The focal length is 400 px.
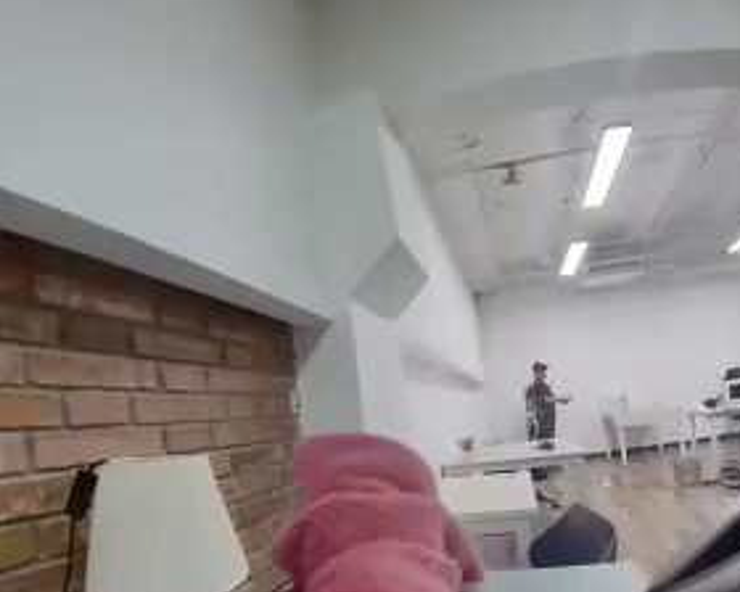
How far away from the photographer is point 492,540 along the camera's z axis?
1.21 meters

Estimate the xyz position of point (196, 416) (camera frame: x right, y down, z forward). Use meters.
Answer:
(-0.335, 0.221, 0.700)

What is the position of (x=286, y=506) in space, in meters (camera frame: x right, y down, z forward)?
(-0.206, 0.510, 0.871)

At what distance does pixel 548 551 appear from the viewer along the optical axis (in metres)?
0.93

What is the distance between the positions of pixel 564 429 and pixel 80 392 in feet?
18.00

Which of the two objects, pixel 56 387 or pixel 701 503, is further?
pixel 701 503

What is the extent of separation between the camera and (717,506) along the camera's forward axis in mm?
2451

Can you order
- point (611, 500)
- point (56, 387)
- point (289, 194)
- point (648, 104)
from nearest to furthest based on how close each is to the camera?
point (56, 387)
point (289, 194)
point (648, 104)
point (611, 500)

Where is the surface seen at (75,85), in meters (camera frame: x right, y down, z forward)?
(-0.380, -0.301, 0.449)

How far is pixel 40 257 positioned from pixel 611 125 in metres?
3.12

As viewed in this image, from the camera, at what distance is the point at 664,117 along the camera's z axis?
2662 mm

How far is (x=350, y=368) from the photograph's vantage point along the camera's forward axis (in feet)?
3.42

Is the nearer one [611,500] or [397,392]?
[397,392]

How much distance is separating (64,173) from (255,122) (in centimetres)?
56.4

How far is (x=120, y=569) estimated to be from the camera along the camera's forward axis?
320mm

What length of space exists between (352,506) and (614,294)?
5.81 meters

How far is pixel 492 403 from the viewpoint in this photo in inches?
198.51

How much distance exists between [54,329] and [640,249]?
5.70 metres

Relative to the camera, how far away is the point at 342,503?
8.5 cm

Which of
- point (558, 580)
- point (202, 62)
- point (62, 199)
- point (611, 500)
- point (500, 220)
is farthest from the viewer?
point (500, 220)

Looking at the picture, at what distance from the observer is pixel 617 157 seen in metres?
2.91

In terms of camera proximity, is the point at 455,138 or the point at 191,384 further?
the point at 455,138

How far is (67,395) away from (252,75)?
2.778 feet
